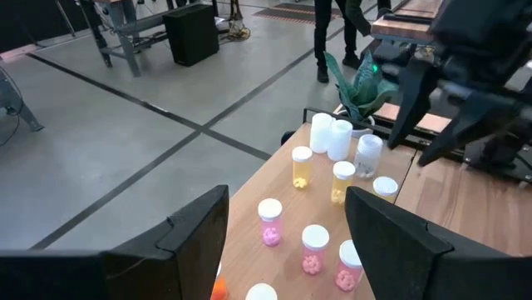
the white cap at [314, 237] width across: 1.0 inches
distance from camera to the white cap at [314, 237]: 10.4 inches
